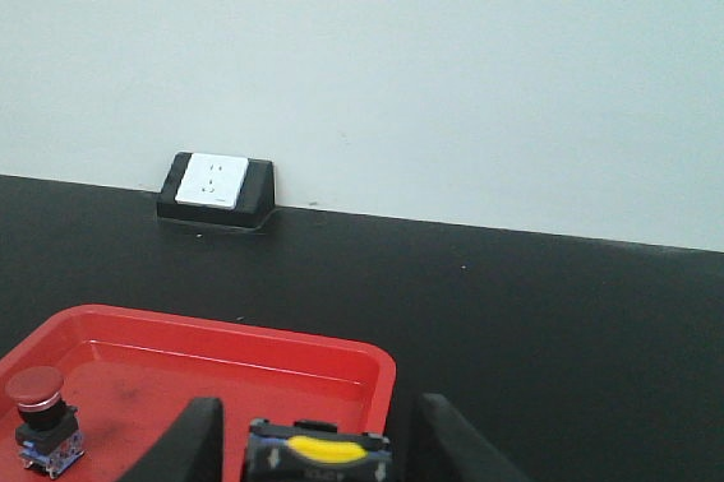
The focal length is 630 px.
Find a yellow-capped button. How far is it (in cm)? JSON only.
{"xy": [330, 452], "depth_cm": 11.1}
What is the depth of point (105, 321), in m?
0.614
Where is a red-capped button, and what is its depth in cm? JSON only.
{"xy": [31, 385], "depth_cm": 44.4}
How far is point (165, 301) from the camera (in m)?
0.696
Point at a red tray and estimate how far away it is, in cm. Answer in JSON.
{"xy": [133, 366], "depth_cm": 58.9}
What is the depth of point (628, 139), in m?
0.782
